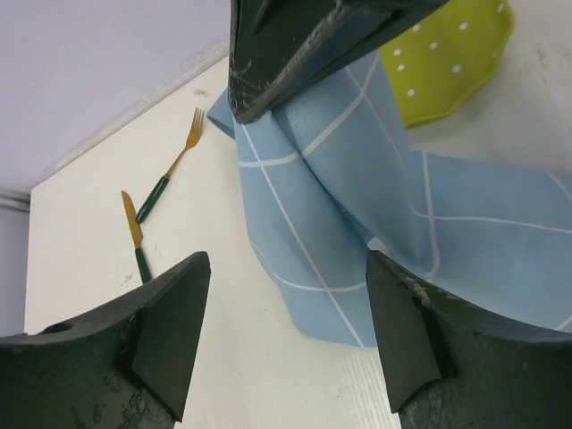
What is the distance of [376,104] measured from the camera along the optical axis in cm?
16.9

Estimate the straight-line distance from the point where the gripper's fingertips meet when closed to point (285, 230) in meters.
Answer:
0.031

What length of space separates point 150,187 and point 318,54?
484 mm

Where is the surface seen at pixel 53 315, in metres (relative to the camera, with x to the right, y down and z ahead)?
(-0.398, 0.169, 0.576)

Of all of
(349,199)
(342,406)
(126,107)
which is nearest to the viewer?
(349,199)

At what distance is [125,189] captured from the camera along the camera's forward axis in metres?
0.560

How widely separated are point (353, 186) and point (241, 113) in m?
0.063

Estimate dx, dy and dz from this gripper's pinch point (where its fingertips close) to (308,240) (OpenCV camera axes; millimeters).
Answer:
(11, -5, 31)

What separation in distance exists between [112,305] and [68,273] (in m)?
0.597

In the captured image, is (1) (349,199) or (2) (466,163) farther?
(2) (466,163)

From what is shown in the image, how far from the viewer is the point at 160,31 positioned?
470 millimetres

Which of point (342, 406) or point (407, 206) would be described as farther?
point (342, 406)

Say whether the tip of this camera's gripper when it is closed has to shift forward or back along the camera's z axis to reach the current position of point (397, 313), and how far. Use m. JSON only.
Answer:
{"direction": "back", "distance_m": 0.044}

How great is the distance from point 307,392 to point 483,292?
0.193 metres

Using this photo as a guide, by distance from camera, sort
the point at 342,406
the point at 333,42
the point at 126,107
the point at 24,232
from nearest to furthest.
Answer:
the point at 333,42 → the point at 342,406 → the point at 126,107 → the point at 24,232

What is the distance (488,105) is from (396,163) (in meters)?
0.213

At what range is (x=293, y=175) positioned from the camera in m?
0.161

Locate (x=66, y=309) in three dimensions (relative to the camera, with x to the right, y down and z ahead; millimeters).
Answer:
(-366, 156, 562)

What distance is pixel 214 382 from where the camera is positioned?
39.8cm

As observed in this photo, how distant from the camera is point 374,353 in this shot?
324mm

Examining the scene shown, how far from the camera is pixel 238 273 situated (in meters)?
0.418

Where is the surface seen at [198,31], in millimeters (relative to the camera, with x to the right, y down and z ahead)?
(-129, -254, 483)

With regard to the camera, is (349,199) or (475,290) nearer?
(349,199)

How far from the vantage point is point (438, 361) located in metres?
0.076

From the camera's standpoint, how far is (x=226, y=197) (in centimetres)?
45.5

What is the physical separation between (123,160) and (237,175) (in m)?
0.248

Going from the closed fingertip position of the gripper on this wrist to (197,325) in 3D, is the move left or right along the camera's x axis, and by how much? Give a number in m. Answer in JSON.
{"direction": "left", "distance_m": 0.032}
